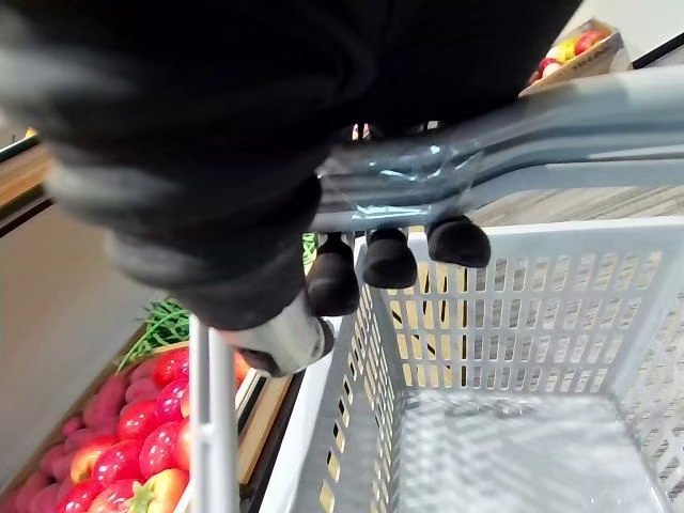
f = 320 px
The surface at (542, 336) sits 29.1 cm from the camera.
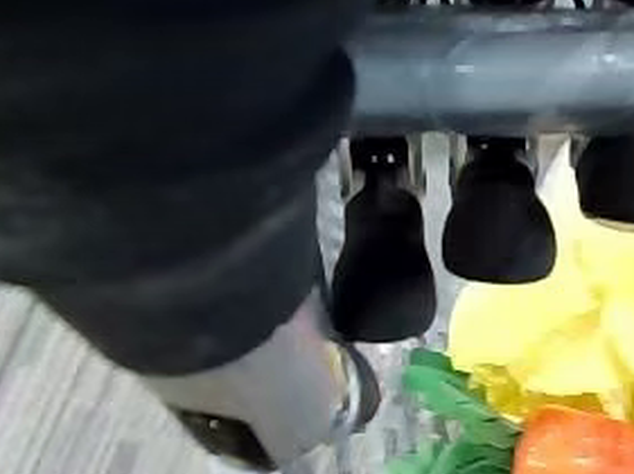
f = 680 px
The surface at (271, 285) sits 7.7 cm from the camera.
